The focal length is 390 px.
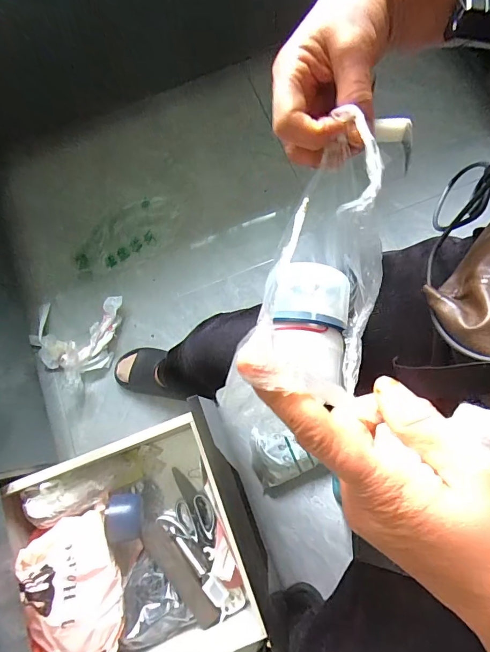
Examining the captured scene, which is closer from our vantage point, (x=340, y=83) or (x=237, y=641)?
(x=340, y=83)

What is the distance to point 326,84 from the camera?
281mm

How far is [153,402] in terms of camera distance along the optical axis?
1012mm

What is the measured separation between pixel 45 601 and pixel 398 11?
36.24 inches

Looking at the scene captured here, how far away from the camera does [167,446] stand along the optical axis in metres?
0.850

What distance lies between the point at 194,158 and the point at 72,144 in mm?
382

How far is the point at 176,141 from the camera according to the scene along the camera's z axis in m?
1.267

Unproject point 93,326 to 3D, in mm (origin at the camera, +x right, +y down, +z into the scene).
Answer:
(-395, 2, 1027)

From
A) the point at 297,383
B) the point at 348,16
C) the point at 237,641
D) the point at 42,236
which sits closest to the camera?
the point at 297,383

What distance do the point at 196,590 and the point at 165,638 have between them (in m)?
0.121

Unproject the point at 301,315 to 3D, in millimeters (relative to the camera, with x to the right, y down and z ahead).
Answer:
(51, -10, 362)

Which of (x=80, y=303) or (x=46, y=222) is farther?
(x=46, y=222)

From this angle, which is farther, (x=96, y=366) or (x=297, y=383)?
(x=96, y=366)

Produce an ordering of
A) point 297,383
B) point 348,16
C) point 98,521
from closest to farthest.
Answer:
point 297,383 < point 348,16 < point 98,521

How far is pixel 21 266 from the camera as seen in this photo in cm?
109.6

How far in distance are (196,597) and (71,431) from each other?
503mm

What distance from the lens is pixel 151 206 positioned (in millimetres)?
1085

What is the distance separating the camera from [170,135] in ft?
4.221

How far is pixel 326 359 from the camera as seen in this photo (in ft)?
1.206

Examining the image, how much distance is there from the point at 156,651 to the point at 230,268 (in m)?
0.850

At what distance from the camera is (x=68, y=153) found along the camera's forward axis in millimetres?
1229

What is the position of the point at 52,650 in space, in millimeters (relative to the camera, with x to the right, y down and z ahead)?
(-333, 562, 682)

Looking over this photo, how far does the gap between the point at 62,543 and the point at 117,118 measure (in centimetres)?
131.1
